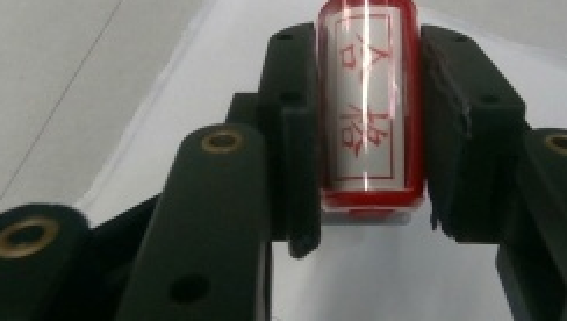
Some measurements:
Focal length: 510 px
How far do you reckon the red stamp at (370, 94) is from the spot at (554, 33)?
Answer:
99 mm.
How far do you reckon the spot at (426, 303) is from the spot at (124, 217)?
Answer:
96 mm.
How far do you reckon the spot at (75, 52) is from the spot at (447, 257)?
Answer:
135 mm.
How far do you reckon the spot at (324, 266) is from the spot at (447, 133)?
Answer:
71 mm.
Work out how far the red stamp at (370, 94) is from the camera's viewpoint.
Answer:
101 mm.
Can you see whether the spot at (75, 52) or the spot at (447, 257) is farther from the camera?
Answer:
The spot at (75, 52).
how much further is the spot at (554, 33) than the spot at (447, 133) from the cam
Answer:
71 mm.
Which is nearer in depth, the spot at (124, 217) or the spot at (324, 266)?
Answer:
The spot at (124, 217).
